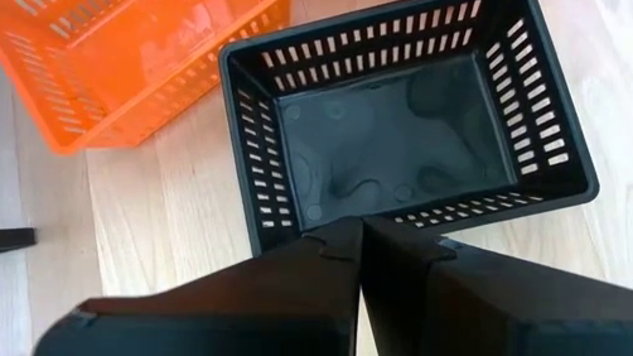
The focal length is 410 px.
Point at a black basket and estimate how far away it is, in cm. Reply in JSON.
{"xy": [404, 123], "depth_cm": 23.9}
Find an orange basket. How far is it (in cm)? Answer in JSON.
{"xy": [112, 11], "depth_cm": 27.3}
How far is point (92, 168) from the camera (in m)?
0.26
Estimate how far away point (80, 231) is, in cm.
25.3
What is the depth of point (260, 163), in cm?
20.7
